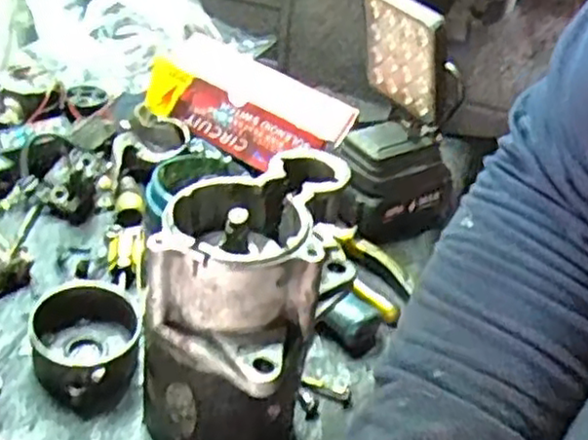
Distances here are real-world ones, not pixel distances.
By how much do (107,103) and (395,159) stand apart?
1.109ft

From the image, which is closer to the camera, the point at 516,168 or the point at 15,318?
the point at 516,168

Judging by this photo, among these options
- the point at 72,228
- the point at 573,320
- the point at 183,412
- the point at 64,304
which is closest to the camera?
the point at 573,320

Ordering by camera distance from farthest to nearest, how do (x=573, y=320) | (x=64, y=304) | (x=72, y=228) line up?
(x=72, y=228) → (x=64, y=304) → (x=573, y=320)

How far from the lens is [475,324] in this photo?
0.321 m

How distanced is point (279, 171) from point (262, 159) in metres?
0.248

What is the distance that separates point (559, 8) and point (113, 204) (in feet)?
1.681

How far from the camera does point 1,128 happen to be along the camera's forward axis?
28.94 inches

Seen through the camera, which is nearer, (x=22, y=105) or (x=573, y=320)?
(x=573, y=320)

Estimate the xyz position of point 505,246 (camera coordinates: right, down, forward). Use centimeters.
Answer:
(9.5, 1.2, 32.9)

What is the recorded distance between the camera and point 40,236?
661 mm

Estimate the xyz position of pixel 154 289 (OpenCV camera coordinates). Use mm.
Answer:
(-81, 41, 416)

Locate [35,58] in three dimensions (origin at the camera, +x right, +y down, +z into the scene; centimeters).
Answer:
(-31.0, -19.4, 84.8)

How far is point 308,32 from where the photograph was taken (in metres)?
0.854

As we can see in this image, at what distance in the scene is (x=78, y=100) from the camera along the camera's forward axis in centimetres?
80.1

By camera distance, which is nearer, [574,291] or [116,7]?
[574,291]

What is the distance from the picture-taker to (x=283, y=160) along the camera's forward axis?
0.491m

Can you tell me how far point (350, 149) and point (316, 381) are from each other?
0.230m

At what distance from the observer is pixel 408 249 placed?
0.717 m

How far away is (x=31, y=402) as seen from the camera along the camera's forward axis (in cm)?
51.0

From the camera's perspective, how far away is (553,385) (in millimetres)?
311

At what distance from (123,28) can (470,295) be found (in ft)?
2.320

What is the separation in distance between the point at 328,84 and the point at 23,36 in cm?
36.8
